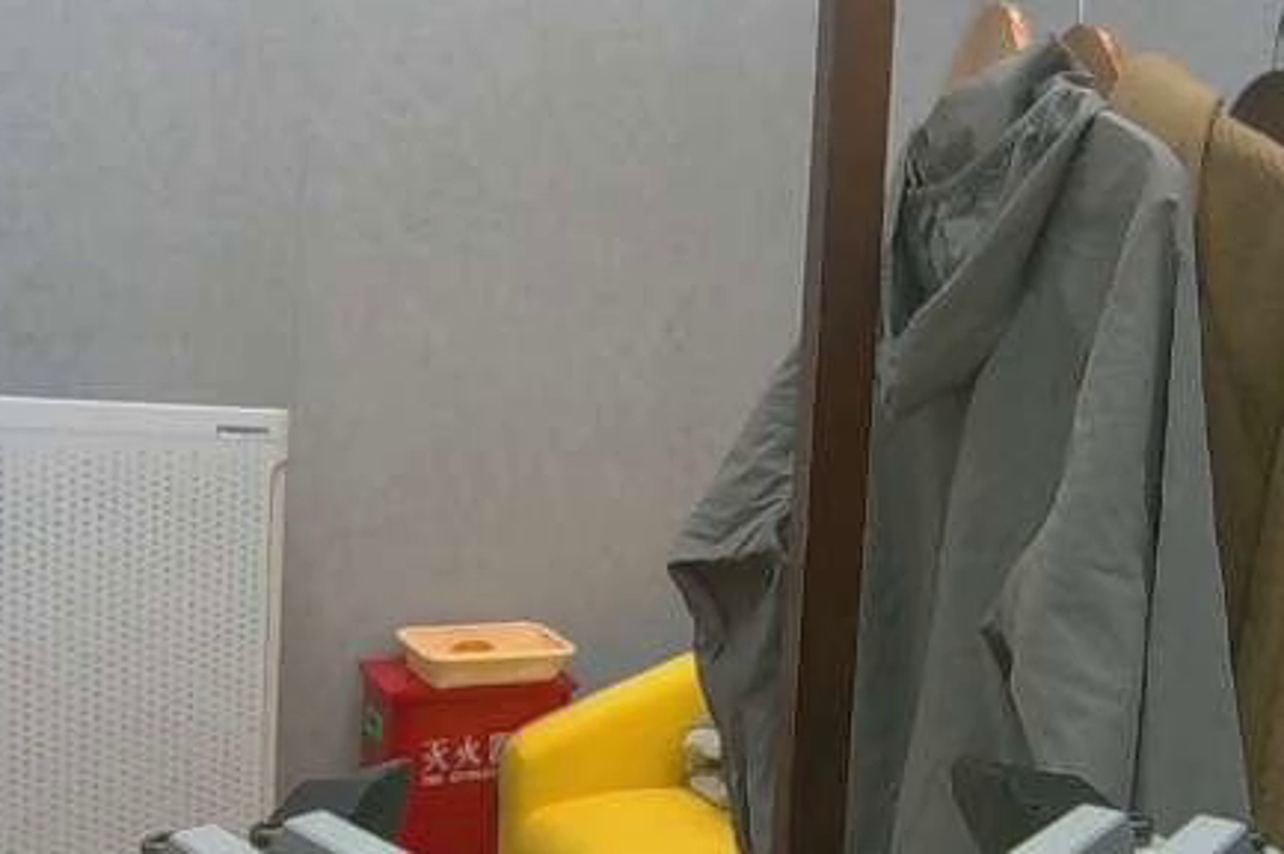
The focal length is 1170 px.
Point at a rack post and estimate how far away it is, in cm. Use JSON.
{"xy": [846, 467], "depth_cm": 69.6}
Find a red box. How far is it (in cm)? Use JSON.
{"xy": [452, 733], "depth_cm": 198.2}
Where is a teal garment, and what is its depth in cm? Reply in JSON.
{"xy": [1045, 600], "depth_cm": 48.1}
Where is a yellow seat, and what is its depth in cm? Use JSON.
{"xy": [597, 802], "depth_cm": 199.8}
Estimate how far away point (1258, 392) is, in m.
0.522
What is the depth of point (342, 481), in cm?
209.6
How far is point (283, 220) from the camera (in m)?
2.000
